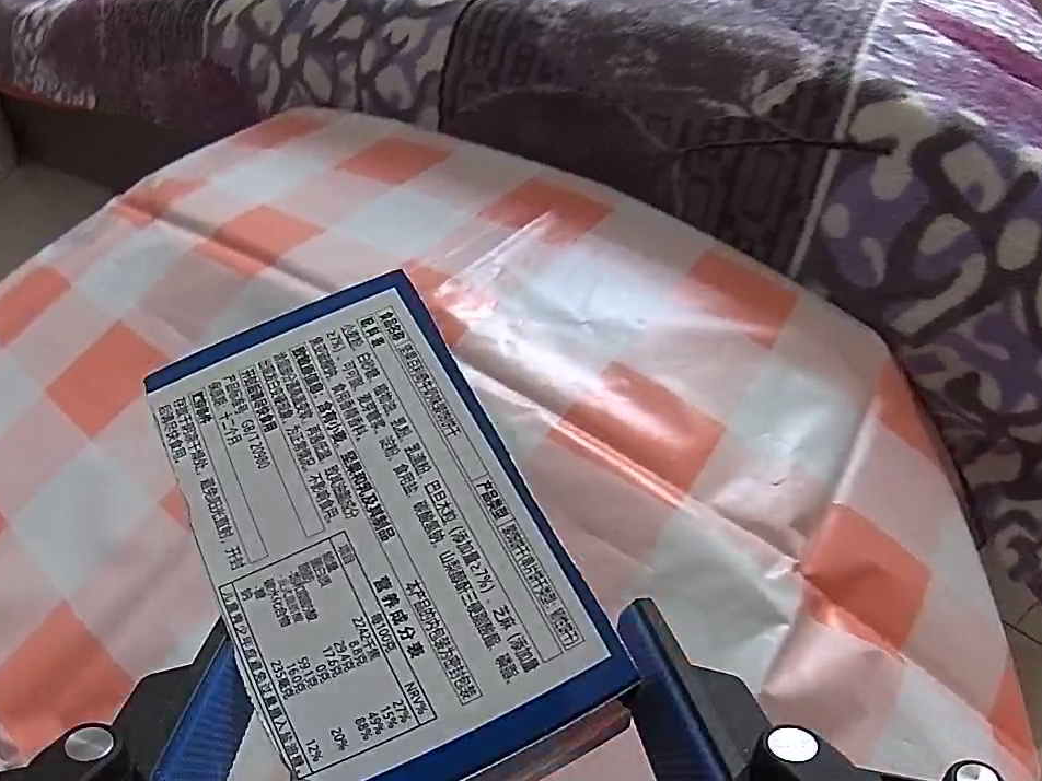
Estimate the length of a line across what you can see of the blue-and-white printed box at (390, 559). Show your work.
Physical span ≈ 5.4 cm
Edge pixels: (224, 628), (535, 500)
Span in pixels = √((535 − 224)² + (628 − 500)²) = 336 px
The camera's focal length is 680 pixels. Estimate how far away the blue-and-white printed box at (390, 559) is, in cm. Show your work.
Depth = focal length × physical span / span in pixels = 680 × 5.4 / 336 = 10.9 cm
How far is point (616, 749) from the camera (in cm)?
18.8
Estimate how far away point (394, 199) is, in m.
0.362
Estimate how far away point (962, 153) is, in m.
0.259
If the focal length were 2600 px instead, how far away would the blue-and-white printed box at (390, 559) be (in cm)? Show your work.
Depth = focal length × physical span / span in pixels = 2600 × 5.4 / 336 = 41.8 cm
